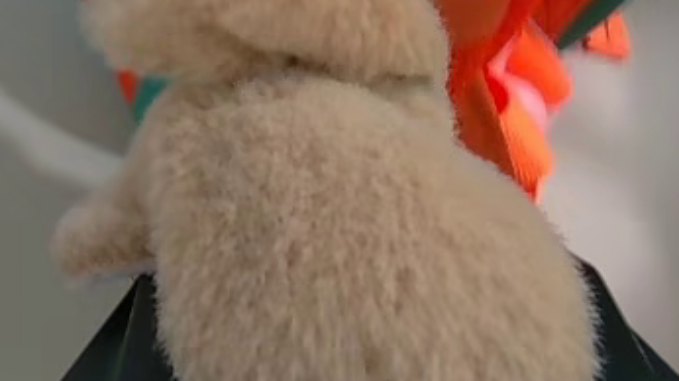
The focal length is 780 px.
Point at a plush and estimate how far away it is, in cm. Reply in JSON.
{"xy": [352, 348], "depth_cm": 5.9}
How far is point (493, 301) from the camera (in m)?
0.062
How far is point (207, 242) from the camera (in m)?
0.065
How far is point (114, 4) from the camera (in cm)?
7.3
